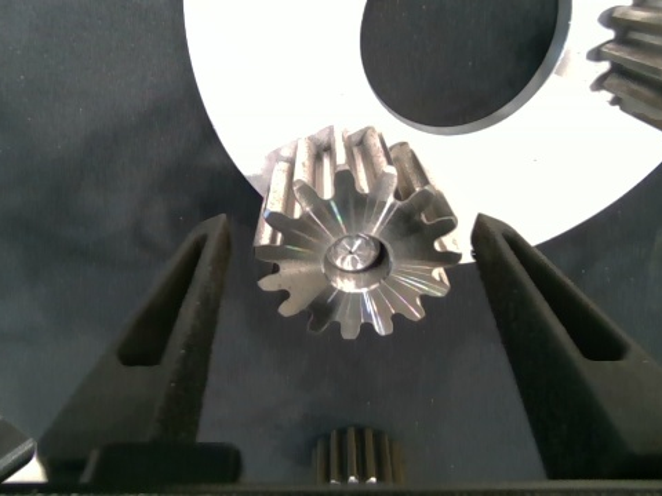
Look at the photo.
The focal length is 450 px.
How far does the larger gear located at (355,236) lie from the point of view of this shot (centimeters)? Approx. 10.9 centimeters.
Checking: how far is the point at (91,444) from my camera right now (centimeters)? Approx. 6.3 centimeters.
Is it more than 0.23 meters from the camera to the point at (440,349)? No.
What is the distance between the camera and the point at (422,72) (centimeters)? Approx. 12.3 centimeters.
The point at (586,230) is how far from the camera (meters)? Approx. 0.150 meters.
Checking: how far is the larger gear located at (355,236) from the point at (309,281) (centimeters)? Approx. 1.7 centimeters.
